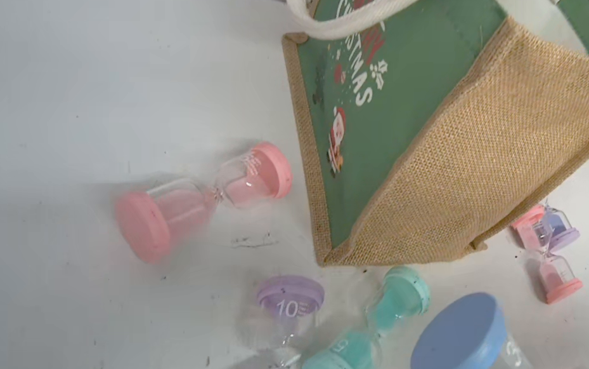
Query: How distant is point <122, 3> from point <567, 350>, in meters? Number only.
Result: 0.520
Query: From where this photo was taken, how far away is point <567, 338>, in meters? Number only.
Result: 0.406
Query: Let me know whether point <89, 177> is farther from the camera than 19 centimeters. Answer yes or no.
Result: Yes
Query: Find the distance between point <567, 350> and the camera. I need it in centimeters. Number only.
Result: 39.9
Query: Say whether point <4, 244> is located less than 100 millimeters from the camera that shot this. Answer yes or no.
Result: No
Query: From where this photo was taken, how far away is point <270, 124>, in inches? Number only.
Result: 16.1
